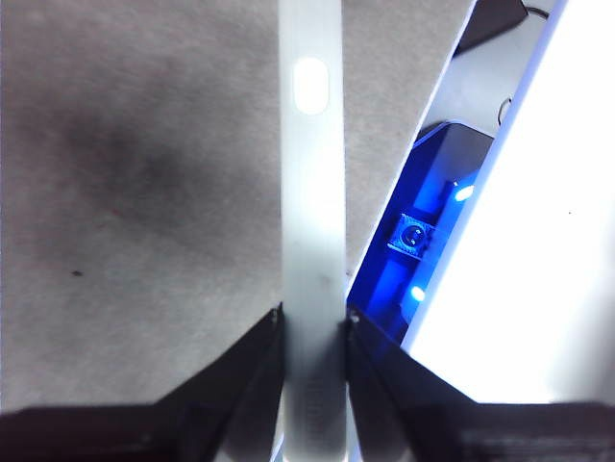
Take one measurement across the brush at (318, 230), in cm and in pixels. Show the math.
True size: about 1.7 cm
Opposite edges: (282, 231), (345, 230)
Size in the image = sqrt((345 - 282)^2 + (231 - 230)^2) = 63 px
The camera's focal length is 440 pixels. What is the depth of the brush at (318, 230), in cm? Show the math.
Depth = focal length * true size / size in the image = 440 * 1.7 / 63 = 11.9 cm
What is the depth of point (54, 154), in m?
0.26
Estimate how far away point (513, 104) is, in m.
0.28
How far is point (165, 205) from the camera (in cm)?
26.5
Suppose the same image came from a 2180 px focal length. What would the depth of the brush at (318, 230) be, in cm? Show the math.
Depth = focal length * true size / size in the image = 2180 * 1.7 / 63 = 58.8 cm
